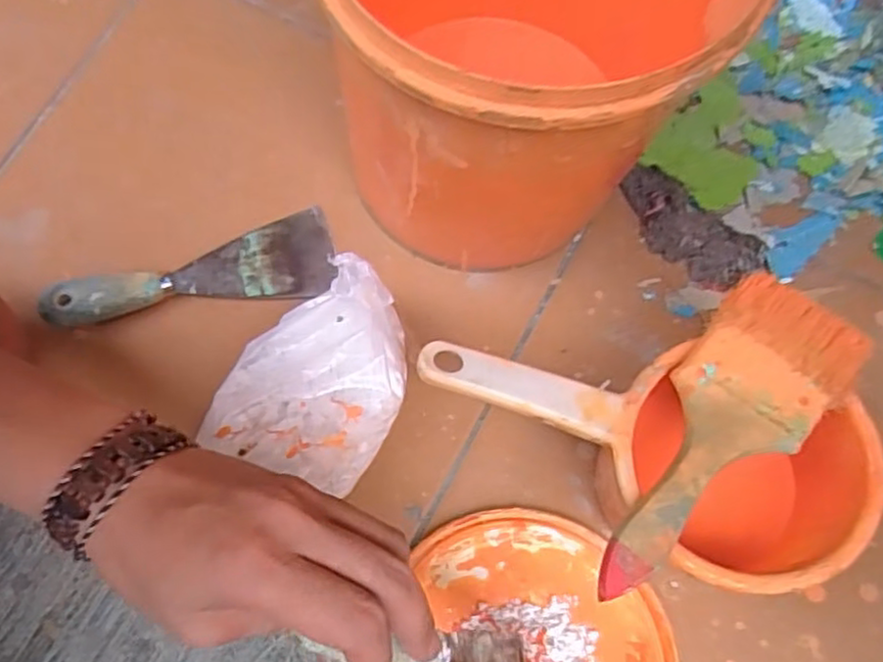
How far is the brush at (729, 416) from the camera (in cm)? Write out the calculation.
Opposite edges: (813, 301), (605, 600)
True size across the line of sight ≈ 18.4 cm
Size in pixels = √((813 − 605)² + (600 − 301)²) = 364 px
Focal length ≈ 690 px
Distance = focal length × true size ÷ size in pixels = 690 × 18.4 ÷ 364 = 34.9 cm
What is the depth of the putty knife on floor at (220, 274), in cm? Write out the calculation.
Opposite edges: (46, 322), (331, 238)
True size across the line of sight ≈ 20.6 cm
Size in pixels = √((331 − 46)² + (322 − 238)²) = 297 px
Distance = focal length × true size ÷ size in pixels = 690 × 20.6 ÷ 297 = 47.9 cm
